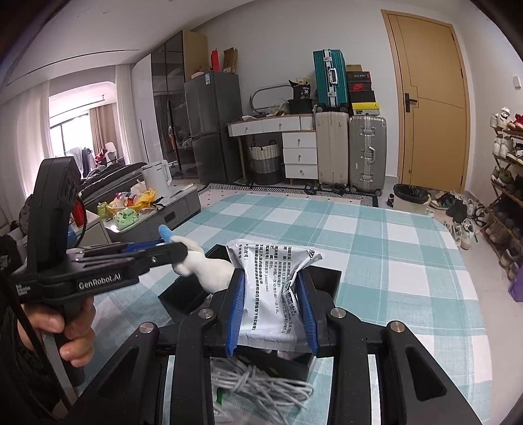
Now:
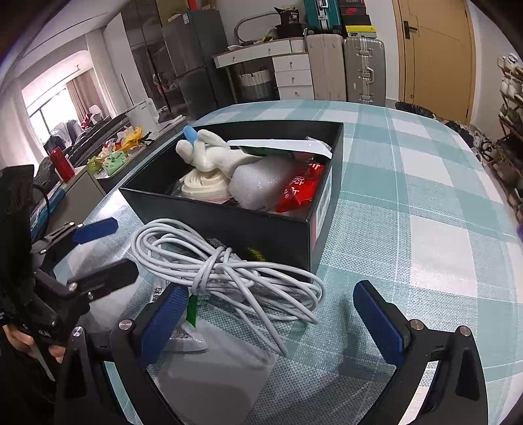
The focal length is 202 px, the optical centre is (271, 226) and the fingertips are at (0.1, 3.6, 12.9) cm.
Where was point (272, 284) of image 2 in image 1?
[282, 390]
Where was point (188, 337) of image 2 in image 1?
[218, 413]
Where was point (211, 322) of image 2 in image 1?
[234, 404]
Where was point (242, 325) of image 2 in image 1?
[257, 406]
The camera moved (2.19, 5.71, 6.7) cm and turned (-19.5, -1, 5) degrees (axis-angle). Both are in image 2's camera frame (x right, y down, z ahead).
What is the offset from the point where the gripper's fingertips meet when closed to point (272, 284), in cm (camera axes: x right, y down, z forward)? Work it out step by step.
Same point in image 1: (282, 390)
Lens distortion: too large to triangulate
Estimated depth: about 9.9 cm
Right of the camera: about 0.1 cm
Down from the camera: about 3.0 cm
Offset = (right, down, depth) - fingertips = (0.1, 3.0, 9.9) - (0.1, 3.6, 12.9) = (0.0, -0.6, -3.0) cm
Would closing now pinch that exact spot? maybe
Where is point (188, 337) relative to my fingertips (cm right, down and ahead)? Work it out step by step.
Same point in image 1: (218, 413)
Lens distortion: large, but it has little effect on this depth
Corrected for the turn = (218, 413) rotated by (19.5, 1, -5) degrees = (243, 315)
Shift in x = 243 - 188 = 55 px
Pixels from centre = 243 - 271 = -28 px
Depth = (focal length * move right - pixels from centre * move ahead) / shift = (202 * 2.19 - (-28) * 6.7) / 55 = (442.38 - (-187.6)) / 55 = 629.98 / 55 = 11.5 cm
Right of the camera: about -5.8 cm
Down from the camera: about 7.6 cm
Offset = (right, down, depth) - fingertips = (-5.8, 7.6, 11.5) - (0.1, 3.6, 12.9) = (-5.9, 4.0, -1.4) cm
Would closing now pinch that exact spot? no
